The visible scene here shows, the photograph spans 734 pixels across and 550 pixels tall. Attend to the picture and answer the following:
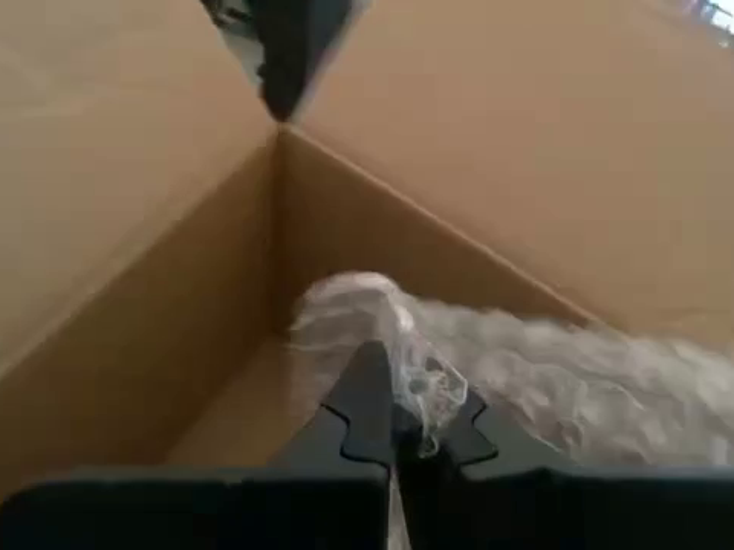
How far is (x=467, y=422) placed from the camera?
0.224 feet

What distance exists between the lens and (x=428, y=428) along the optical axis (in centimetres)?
7.1

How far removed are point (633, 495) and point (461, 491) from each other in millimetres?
27

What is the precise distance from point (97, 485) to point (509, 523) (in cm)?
3.6

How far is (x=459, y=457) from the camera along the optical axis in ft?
0.20

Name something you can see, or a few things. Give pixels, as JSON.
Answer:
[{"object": "wrap", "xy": [584, 381]}]

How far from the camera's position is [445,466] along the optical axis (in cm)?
6.5

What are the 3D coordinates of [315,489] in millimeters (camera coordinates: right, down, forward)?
(-4, 15, 34)

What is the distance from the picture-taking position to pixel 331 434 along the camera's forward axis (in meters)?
0.06

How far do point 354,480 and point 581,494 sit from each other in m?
0.02

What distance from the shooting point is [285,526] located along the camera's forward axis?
0.04 metres

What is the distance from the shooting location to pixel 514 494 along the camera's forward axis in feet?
0.15

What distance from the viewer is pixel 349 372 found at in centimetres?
8.7

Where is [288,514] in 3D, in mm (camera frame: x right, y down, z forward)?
(-6, 17, 35)

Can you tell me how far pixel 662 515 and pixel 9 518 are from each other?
47 millimetres
